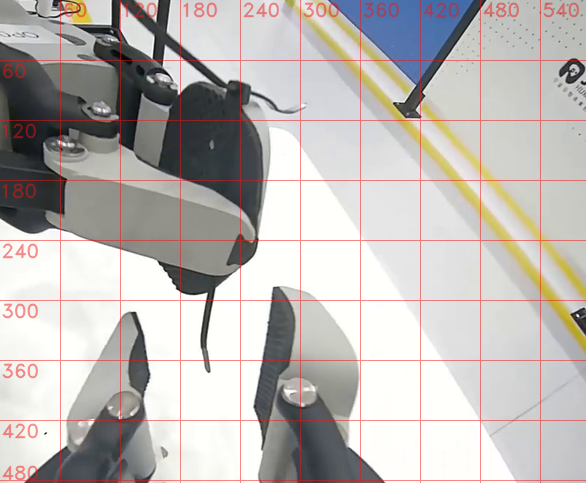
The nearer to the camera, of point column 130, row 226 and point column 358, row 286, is point column 130, row 226.
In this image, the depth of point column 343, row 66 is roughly 236 cm.
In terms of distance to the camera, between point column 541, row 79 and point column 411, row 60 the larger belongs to point column 411, row 60.
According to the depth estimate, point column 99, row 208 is 8 cm from the camera.
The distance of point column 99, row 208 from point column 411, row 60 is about 232 cm.
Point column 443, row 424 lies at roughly 40 cm from the camera.
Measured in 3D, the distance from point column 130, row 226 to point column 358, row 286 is 41 cm.
